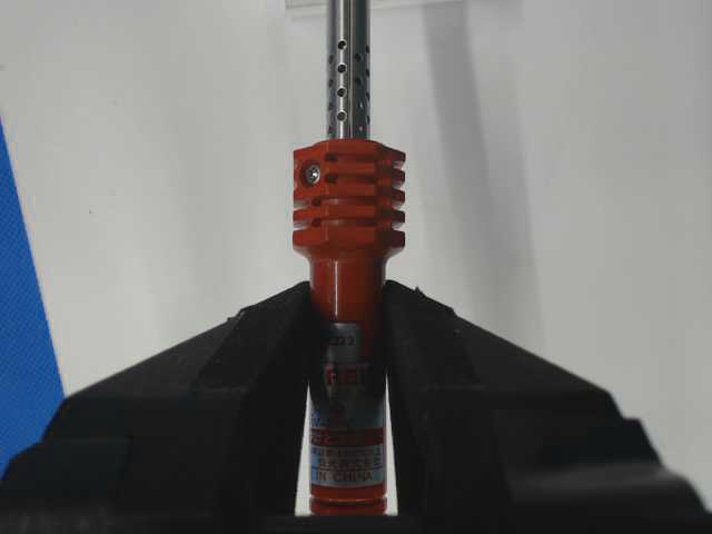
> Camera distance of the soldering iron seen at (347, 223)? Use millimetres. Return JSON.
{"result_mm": 148}
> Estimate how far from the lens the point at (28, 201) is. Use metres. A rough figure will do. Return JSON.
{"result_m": 0.21}
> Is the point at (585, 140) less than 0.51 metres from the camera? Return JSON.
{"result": true}
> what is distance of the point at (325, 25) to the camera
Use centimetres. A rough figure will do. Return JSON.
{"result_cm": 21}
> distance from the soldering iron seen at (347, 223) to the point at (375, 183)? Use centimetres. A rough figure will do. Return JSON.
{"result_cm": 1}
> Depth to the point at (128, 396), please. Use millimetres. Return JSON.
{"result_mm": 82}
